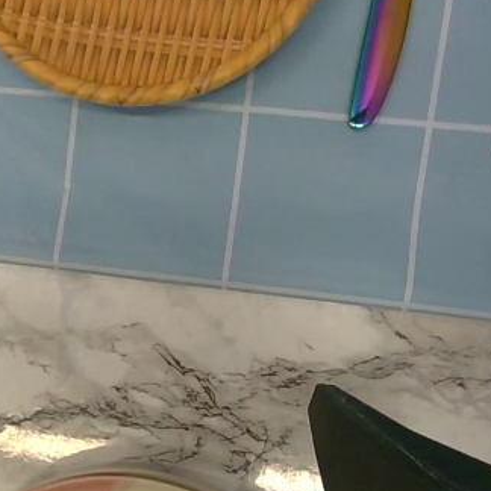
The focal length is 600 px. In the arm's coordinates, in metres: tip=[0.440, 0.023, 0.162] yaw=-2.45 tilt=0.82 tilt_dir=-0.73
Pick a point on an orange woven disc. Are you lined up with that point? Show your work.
Orange woven disc: pixel (111, 29)
Spot straight below the gripper: (197, 343)
Error right in the picture ~ -0.036 m
Error up in the picture ~ 0.144 m
Picture right, in the arm's axes = (cos(yaw), sin(yaw)) = (cos(-2.45), sin(-2.45)) = (-0.770, -0.638)
Picture up, in the arm's axes = (-sin(yaw), cos(yaw)) = (0.638, -0.770)
Move = error right * picture right + error up * picture up = -0.036 * (-0.770, -0.638) + 0.144 * (0.638, -0.770) = (0.120, -0.088) m
Goal = tip + move = (0.440, 0.023) + (0.120, -0.088) = (0.560, -0.065) m
Distance to move = sqrt(0.120**2 + (-0.088)**2) = 0.149 m
Lined up (within 0.02 m)? 0.149 >= 0.02, so no
